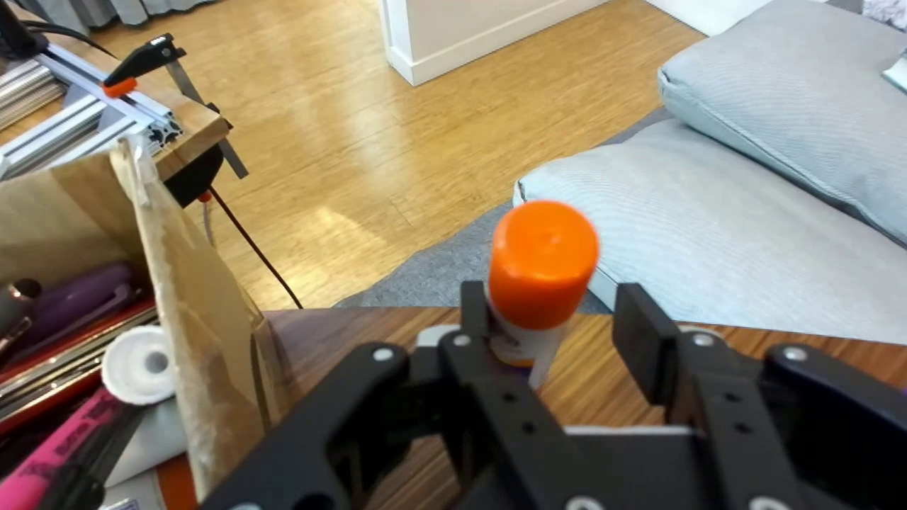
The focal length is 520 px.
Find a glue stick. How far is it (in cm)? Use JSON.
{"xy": [543, 241], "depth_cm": 13.1}
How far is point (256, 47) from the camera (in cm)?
209.5
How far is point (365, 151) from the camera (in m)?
1.725
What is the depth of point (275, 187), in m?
1.644
